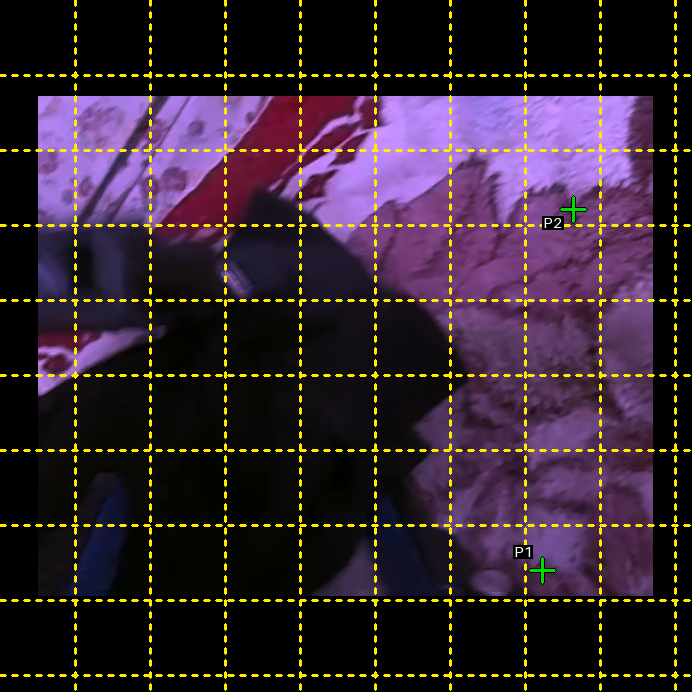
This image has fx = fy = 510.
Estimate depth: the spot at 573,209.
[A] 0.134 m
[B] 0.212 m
A
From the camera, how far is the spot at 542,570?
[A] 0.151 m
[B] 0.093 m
B
